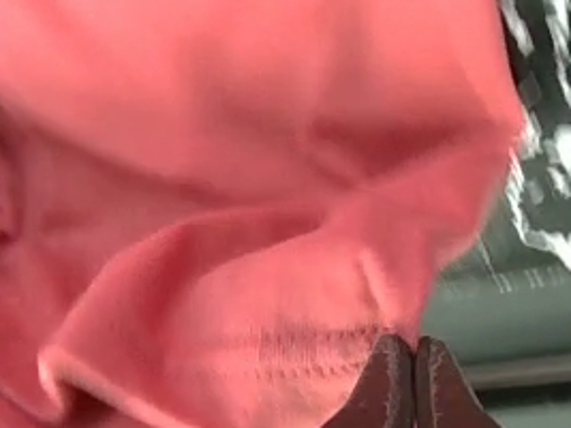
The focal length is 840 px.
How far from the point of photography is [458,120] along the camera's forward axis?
0.204 m

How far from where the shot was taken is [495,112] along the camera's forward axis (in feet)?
0.651

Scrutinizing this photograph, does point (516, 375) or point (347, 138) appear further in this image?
point (516, 375)

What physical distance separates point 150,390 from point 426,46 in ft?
0.342

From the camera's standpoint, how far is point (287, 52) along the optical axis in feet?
0.692

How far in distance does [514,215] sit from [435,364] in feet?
0.309

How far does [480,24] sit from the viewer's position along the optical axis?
0.623ft

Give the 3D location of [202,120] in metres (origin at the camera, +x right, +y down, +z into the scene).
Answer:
(-0.021, -0.024, 0.223)

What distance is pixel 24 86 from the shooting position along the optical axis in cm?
23.0

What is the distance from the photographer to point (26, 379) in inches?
8.65

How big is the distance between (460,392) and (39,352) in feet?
0.458

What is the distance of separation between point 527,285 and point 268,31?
0.308ft

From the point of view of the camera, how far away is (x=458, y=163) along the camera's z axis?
7.94 inches

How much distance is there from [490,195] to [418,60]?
0.121 ft

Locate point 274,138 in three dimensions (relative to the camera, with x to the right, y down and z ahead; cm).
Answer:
(-0.2, -1.9, 22.0)

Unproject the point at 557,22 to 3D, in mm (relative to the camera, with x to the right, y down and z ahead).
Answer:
(61, -43, 183)

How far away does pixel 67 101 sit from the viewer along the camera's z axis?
0.229 meters

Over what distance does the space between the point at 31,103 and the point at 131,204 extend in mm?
36

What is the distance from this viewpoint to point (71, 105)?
229 mm
